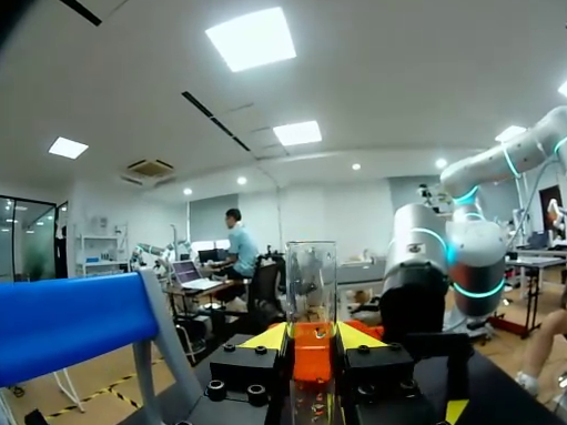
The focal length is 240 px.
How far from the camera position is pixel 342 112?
2.712 metres

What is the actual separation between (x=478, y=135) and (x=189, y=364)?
14.682ft

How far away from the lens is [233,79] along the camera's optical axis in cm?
200.5

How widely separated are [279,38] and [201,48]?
638mm

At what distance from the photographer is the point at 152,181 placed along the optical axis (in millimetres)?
4384

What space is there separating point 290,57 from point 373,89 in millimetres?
1044

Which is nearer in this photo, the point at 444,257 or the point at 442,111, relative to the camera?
the point at 444,257

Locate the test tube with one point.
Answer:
(312, 282)

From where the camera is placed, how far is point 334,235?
5.126 m

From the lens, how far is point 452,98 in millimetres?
2057

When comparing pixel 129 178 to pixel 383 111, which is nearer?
pixel 383 111

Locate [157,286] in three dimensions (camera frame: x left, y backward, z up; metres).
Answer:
(0.142, -0.224, -0.077)

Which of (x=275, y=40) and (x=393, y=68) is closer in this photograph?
(x=275, y=40)

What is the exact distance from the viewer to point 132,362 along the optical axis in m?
1.642

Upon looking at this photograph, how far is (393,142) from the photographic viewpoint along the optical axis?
11.543 feet

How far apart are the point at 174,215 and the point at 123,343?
6.332 meters

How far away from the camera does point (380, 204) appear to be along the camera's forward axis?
5064 mm

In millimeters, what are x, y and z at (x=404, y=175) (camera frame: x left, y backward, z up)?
(-2822, -5021, 927)
